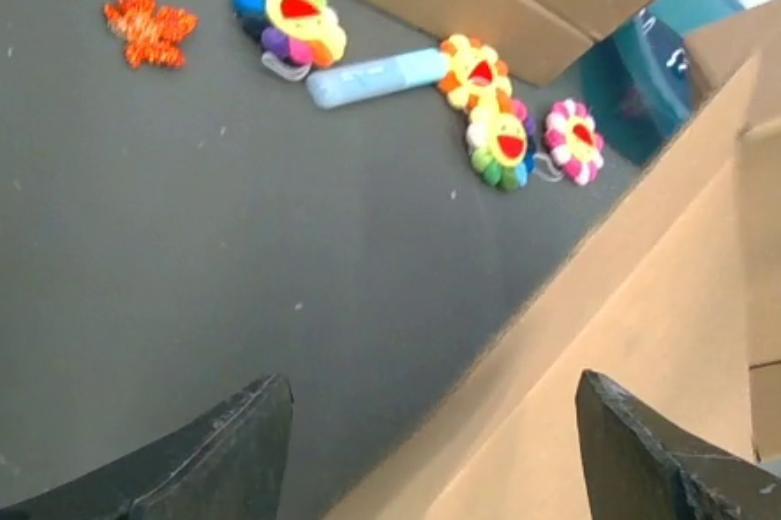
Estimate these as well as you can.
Relative to the pale blue tube, is a leftward gripper move in the camera view a move toward or away from it?

Toward.

If only the gripper can be moved, which way, left or right, should it go in the camera image to line up with the pale blue tube?

Left.

